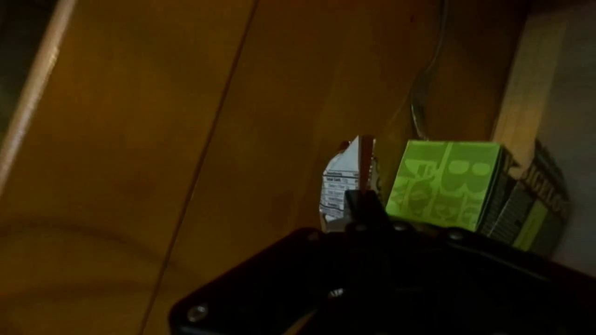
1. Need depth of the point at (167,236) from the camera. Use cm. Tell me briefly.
Roughly 20.1 centimeters from the viewpoint.
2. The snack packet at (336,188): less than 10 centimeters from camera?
No.
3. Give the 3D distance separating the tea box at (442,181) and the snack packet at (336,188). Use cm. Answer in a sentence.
I'd say 12.7 centimeters.
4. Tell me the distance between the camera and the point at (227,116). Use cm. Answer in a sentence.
The depth is 21.4 centimeters.
